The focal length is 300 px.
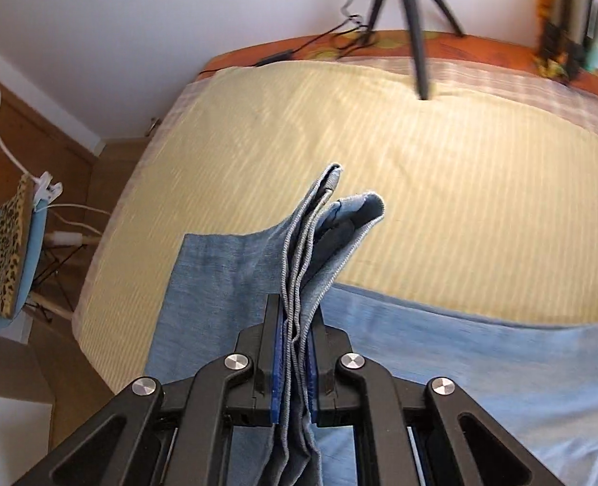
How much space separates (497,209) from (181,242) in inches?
14.25

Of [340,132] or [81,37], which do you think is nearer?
[340,132]

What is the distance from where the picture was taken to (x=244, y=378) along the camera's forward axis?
7.3 centimetres

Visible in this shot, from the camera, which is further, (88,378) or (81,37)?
(88,378)

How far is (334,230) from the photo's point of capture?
0.420ft

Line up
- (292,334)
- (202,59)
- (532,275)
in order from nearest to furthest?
(292,334) < (532,275) < (202,59)

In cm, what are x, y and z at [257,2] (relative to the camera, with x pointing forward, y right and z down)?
(38.0, -6.6, -41.0)

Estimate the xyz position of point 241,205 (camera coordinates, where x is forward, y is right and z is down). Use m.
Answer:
(0.344, -0.068, -0.045)

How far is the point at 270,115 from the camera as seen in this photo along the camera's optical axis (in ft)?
1.255

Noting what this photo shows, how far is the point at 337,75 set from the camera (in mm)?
363

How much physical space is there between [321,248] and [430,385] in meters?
0.075

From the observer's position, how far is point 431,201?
0.855 ft

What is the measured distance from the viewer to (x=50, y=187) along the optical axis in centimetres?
62.5

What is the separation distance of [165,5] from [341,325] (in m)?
0.639

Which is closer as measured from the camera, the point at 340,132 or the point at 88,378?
the point at 340,132

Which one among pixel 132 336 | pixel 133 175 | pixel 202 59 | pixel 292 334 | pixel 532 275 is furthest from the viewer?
pixel 202 59

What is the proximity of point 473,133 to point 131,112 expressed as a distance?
1.057 m

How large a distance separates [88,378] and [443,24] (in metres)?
1.687

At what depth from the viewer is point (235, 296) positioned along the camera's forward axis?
0.285 meters

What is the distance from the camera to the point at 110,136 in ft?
3.737

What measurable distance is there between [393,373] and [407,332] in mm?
35

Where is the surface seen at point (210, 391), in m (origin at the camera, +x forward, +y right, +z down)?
(0.064, -0.021, 0.036)

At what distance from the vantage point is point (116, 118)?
94.5cm
